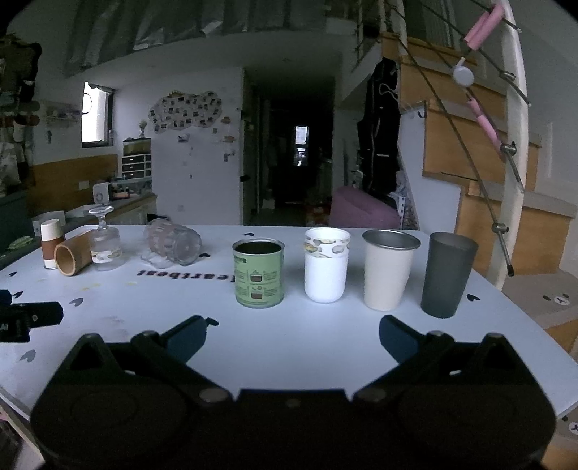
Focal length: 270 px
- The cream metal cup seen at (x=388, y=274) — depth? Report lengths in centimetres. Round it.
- 34 cm
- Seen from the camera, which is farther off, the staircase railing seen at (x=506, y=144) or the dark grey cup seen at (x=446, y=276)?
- The staircase railing
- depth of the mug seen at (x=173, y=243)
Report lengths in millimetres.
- 465 mm
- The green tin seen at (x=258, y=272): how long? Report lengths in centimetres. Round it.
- 10 cm
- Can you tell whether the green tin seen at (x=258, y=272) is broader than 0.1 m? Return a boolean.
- False
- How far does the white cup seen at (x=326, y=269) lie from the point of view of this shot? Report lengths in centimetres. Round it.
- 36 cm
